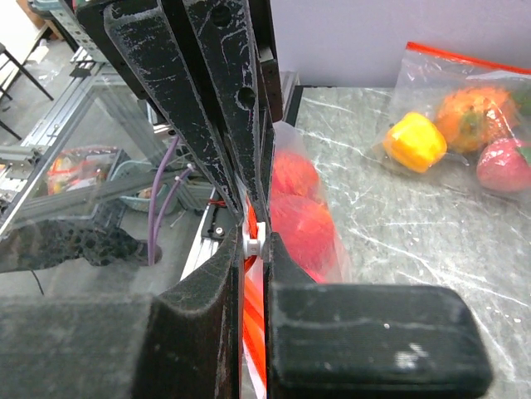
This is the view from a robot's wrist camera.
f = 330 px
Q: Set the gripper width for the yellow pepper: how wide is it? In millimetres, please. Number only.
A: 79
